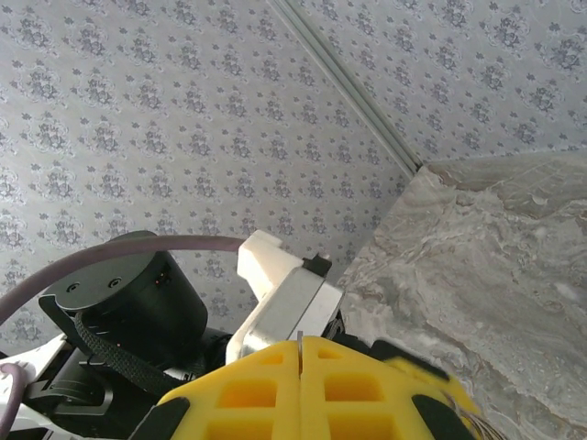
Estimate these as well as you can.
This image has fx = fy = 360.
Which has the larger depth value, point (206, 29) or point (482, 269)? -> point (206, 29)
Which has the larger depth value, point (413, 190) or point (28, 83)? -> point (413, 190)
I want to know how far point (459, 159) is from the camera. (Unit: centimetres) Roughly is fine. Don't use digits. -> eighty-one centimetres
Point (430, 215) is how far from point (28, 83)? (Unit: centimetres) Roughly is fine. Don't use digits. -> seventy-nine centimetres
i need the depth for point (430, 215)
(Unit: centimetres) Roughly is fine. Don't use digits. -> seventy-five centimetres
Can you tell how far point (209, 181) is from the camera? (Unit: centimetres) Roughly is fine. Don't use digits. -> seventy-five centimetres
Tell me the distance between point (209, 181) and point (459, 159). (Unit: centimetres) Roughly is fine. Don't use digits. -> fifty-six centimetres
